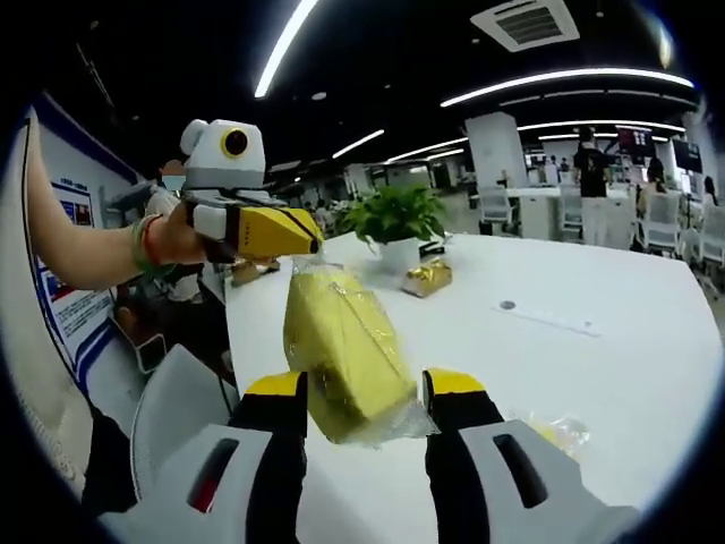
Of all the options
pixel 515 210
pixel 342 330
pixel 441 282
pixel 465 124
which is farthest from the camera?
pixel 465 124

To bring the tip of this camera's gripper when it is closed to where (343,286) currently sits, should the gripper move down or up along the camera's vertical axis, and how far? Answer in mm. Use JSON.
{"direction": "up", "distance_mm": 46}

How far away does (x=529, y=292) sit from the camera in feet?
1.713

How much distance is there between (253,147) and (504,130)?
5.990 metres

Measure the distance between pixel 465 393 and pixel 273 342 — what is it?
622 mm

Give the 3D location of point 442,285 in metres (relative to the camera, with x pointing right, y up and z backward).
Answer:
(0.233, -0.050, -0.687)

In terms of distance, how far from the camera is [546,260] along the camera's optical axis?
2.189ft

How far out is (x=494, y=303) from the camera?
1.756ft

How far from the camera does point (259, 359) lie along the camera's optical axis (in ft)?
1.737

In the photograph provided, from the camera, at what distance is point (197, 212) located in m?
0.136

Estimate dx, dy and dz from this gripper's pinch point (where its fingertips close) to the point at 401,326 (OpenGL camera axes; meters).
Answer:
(0.077, -0.084, -0.425)

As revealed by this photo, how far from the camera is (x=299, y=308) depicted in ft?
0.416

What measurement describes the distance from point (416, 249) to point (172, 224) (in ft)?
2.509

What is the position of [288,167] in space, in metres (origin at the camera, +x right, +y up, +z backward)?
(-1.931, 2.571, -5.490)

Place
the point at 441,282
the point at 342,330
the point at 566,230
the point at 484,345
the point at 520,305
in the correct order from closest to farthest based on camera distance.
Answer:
the point at 342,330, the point at 484,345, the point at 520,305, the point at 441,282, the point at 566,230

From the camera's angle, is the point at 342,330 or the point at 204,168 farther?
the point at 204,168

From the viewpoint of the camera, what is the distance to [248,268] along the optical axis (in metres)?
1.325

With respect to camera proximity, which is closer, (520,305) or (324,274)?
(324,274)

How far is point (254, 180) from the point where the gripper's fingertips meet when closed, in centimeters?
19.4

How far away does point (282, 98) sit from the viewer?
2.879m

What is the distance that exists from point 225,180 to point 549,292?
2.289 feet

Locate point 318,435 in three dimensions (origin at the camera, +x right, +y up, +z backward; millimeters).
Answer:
(-70, -258, -298)

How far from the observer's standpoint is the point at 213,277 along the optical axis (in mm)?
1289

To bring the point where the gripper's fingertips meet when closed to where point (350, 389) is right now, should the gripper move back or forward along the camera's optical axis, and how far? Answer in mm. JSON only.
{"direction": "back", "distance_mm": 34}

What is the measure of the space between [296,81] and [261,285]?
3.098 meters

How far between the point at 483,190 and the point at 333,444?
3.633m

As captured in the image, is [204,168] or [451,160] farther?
[451,160]
